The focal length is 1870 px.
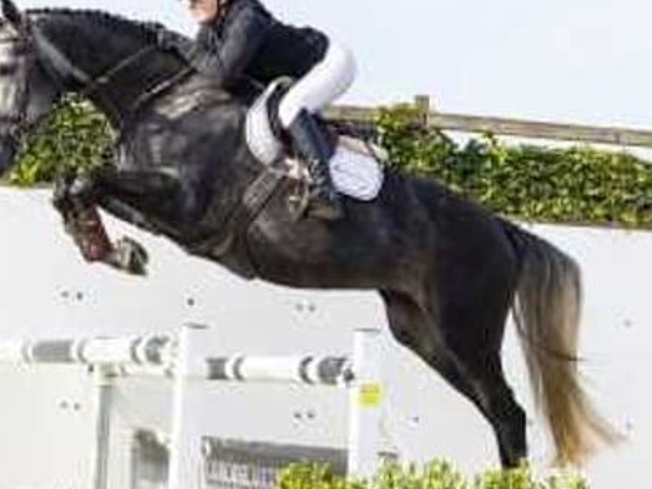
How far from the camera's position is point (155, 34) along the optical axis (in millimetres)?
6665

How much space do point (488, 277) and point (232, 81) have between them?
145 centimetres

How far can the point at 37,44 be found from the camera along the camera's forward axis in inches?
255

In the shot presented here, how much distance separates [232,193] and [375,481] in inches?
54.9

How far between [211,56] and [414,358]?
3252 mm

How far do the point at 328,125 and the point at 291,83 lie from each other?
0.23 metres

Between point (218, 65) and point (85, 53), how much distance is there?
1.61 ft

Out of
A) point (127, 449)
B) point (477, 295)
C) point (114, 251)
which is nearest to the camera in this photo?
point (114, 251)

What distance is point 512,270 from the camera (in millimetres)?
7458

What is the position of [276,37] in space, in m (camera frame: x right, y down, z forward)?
(-0.18, -0.73, 6.63)

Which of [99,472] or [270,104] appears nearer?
[270,104]

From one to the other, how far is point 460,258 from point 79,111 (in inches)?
95.0

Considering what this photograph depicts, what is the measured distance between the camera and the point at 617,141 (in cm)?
973

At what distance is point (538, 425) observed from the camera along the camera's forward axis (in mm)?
9166

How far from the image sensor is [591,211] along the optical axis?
9709 mm

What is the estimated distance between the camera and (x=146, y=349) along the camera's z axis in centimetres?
634

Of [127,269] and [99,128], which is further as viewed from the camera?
[99,128]

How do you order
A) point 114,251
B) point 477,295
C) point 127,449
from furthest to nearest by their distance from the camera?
point 127,449
point 477,295
point 114,251

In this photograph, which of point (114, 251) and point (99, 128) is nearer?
point (114, 251)

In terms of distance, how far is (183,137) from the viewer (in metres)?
6.50

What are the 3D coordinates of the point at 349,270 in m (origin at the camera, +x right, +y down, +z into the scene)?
(0.09, 0.10, 6.85)

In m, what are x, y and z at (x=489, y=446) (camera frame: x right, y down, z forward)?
(0.81, 1.00, 9.30)

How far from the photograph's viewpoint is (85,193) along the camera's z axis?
6.03 meters
